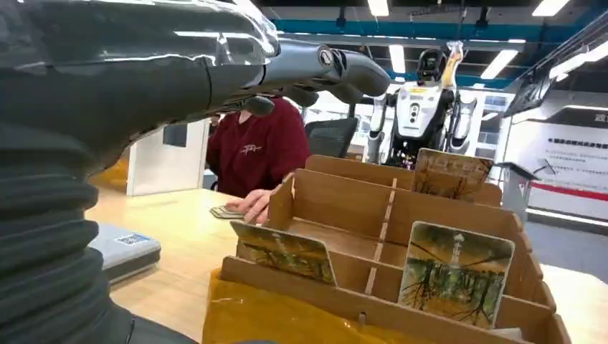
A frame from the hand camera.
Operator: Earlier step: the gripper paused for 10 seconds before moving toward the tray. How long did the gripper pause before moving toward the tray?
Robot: The gripper paused for 10 seconds.
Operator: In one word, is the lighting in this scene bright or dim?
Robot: Bright
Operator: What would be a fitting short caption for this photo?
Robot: Robot hand above a cardboard card organizer
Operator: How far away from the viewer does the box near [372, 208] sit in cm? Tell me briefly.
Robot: In camera coordinates, the box near [372, 208] has a depth of 28.3 cm.
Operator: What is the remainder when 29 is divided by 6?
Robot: The remainder is 5.
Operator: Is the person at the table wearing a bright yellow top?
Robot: No, the person's top is dark red.
